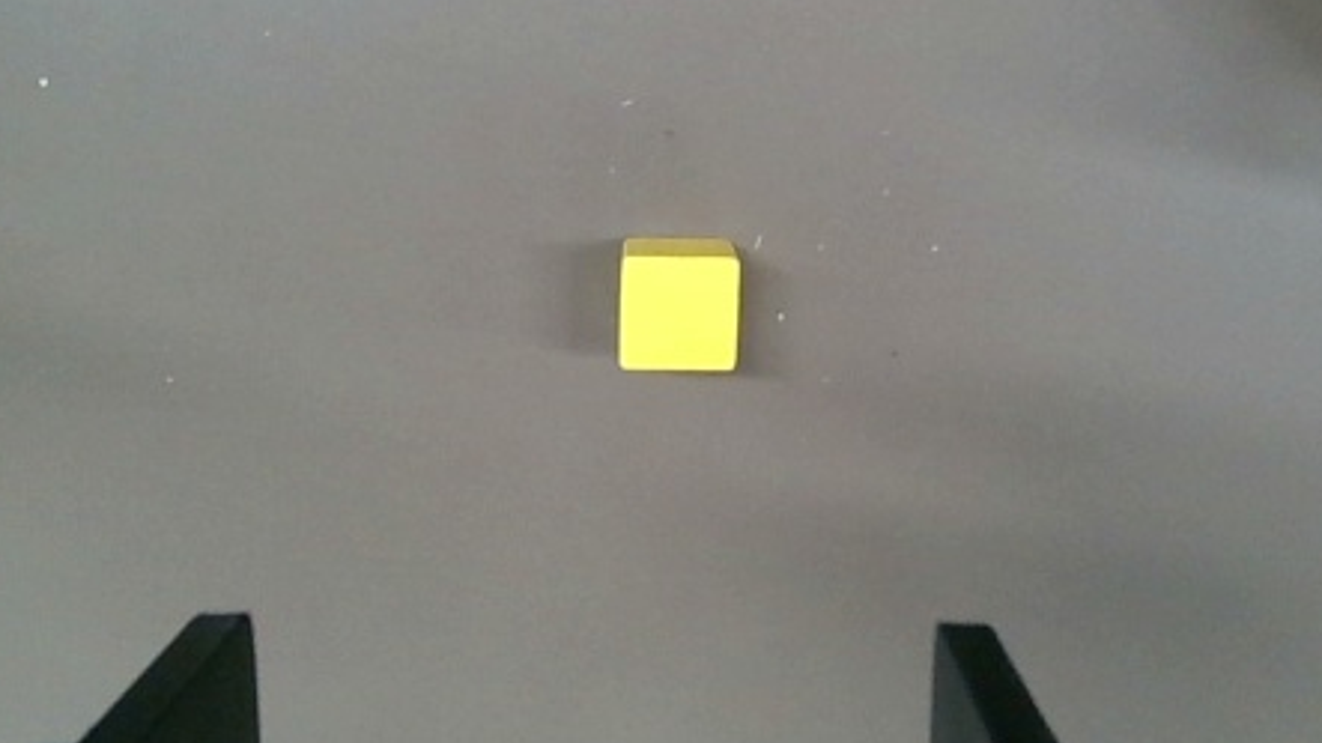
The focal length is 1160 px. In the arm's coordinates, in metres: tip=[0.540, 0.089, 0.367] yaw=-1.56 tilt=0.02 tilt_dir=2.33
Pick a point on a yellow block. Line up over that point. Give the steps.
Yellow block: pixel (678, 278)
Where the gripper would land: (657, 277)
Gap right in the picture: about 0.009 m
Gap up in the picture: about 0.000 m
Picture right, in the arm's axes = (cos(yaw), sin(yaw)) = (cos(-1.56), sin(-1.56)) = (0.011, -1.000)
Picture up, in the arm's axes = (-sin(yaw), cos(yaw)) = (1.000, 0.011)
Move = gap right * picture right + gap up * picture up = 0.009 * (0.011, -1.000) + 0.000 * (1.000, 0.011) = (0.000, -0.009) m
Goal = tip + move = (0.540, 0.089) + (0.000, -0.009) = (0.540, 0.080) m
Length of the move = sqrt(0.000^2 + (-0.009)^2) = 0.009 m
Lined up to begin with (within 0.02 m)? 0.009 < 0.02, so yes
